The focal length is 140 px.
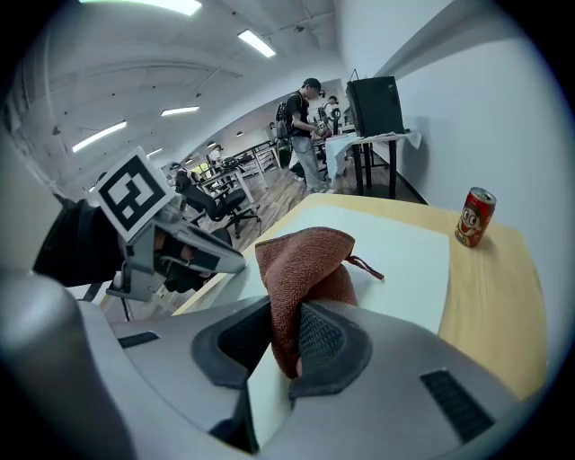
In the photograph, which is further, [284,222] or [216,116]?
[216,116]

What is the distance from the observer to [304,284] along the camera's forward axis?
8.8 centimetres

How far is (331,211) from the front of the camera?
229 millimetres

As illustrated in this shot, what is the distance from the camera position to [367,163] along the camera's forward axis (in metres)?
1.547

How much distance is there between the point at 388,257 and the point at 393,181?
5.560 ft

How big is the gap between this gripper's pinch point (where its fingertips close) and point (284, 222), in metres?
0.275

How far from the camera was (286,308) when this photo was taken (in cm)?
8.2

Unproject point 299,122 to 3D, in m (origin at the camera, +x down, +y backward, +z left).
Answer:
(-1.148, -1.281, -0.138)

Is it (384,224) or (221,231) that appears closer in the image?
(384,224)

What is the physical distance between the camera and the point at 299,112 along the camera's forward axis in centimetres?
124.1

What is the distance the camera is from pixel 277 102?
133.82 inches

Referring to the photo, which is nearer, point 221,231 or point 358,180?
point 221,231

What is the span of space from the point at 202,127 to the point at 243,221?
453.4cm

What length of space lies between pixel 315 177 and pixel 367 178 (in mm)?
743

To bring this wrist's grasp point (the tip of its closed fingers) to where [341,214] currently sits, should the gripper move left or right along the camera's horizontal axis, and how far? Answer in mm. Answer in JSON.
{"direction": "right", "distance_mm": 96}

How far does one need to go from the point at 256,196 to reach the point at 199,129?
156.33 inches

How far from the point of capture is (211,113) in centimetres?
346.3

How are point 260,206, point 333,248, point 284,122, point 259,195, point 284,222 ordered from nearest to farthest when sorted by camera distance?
point 333,248 → point 284,222 → point 284,122 → point 260,206 → point 259,195

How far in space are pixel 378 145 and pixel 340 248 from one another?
3354 millimetres

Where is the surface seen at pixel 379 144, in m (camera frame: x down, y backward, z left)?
(-1.689, -2.211, -1.899)

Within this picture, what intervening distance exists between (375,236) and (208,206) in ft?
6.086

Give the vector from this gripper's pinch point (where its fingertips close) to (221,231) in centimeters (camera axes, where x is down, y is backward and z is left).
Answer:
(-0.8, -102.6, 57.6)

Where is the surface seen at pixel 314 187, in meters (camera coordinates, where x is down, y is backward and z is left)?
(-0.558, -1.871, -0.384)

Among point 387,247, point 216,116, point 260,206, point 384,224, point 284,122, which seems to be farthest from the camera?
point 216,116

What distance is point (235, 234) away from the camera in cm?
185.0

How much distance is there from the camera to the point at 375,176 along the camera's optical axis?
1.908 meters
